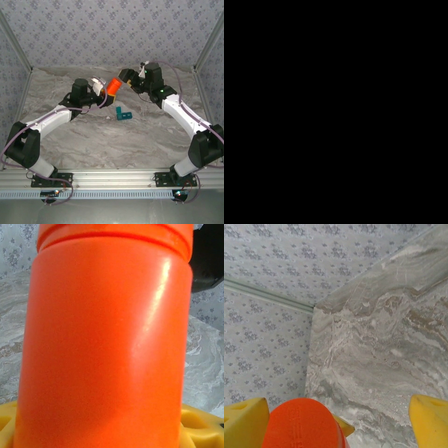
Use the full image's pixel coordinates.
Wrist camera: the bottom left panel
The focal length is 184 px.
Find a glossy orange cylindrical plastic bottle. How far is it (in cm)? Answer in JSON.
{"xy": [106, 345], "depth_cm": 4.5}
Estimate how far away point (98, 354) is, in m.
0.04
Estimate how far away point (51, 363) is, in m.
0.05
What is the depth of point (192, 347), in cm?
47.1
